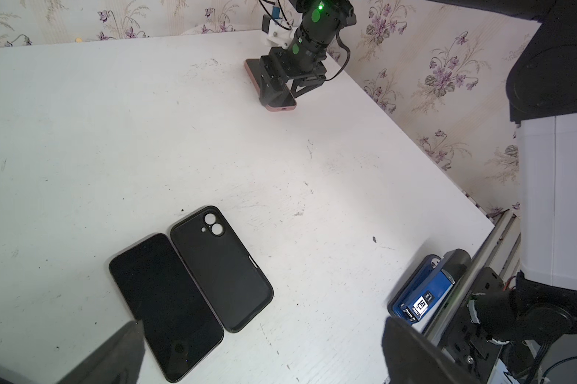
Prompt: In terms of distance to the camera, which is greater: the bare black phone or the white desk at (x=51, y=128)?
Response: It's the white desk.

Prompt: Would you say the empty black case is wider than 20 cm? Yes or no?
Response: No

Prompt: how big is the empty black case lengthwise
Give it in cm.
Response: 15 cm end to end.

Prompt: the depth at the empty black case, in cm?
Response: Depth: 33 cm.

